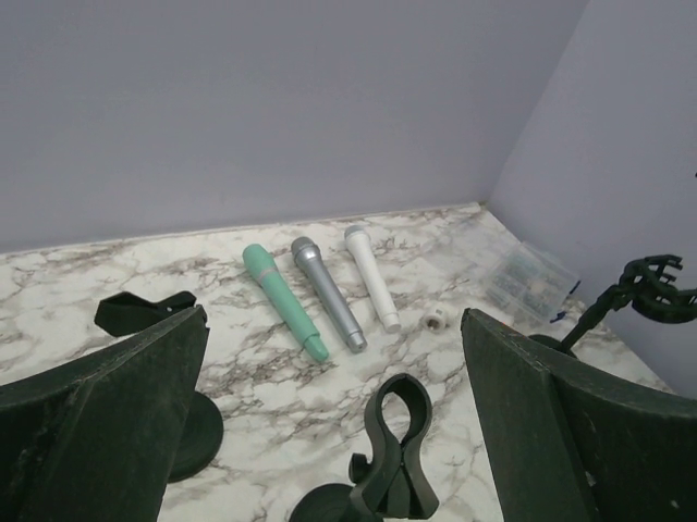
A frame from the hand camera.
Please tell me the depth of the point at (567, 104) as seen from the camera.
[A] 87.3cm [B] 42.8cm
[A]
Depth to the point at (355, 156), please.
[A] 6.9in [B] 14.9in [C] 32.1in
[C]
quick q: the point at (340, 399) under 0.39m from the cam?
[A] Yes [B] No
[B]
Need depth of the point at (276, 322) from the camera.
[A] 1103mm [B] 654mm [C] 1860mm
[B]
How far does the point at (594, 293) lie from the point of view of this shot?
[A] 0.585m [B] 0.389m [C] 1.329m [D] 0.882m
[D]
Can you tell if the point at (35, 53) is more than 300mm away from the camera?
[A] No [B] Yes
[B]
